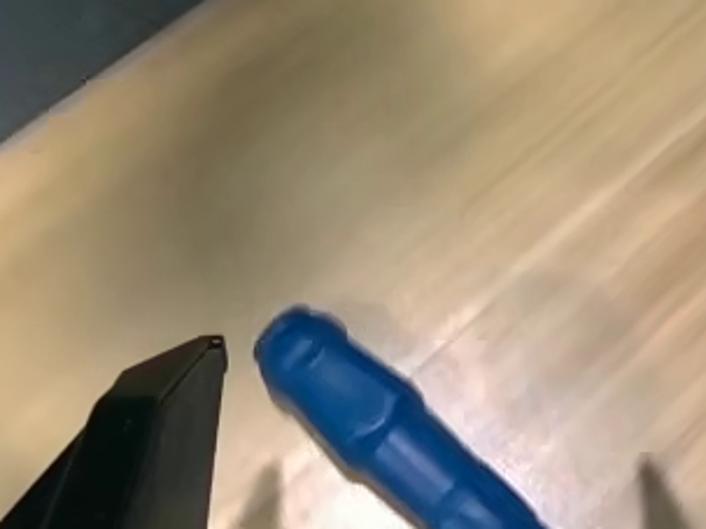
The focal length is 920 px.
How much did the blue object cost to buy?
I can't tell its price from the photo.
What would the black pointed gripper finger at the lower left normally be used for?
It is normally used for grasping and holding objects.
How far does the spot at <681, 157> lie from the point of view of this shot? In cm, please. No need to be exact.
Roughly 20 centimeters
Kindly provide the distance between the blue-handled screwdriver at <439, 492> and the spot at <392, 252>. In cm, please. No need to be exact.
Roughly 6 centimeters
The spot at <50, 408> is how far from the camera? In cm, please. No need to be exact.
Roughly 19 centimeters
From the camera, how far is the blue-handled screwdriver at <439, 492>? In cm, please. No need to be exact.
Roughly 16 centimeters
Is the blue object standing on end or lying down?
Lying down
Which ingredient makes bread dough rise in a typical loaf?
Yeast
